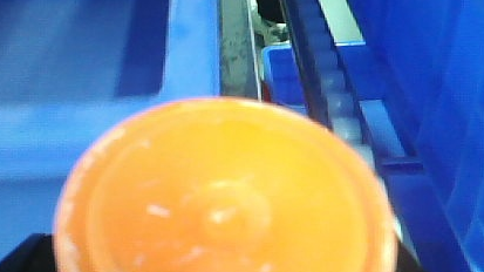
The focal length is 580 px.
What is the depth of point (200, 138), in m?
0.088
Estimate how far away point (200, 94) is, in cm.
16.9
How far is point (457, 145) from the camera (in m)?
0.333
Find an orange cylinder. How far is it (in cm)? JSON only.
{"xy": [227, 237], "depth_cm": 7.9}
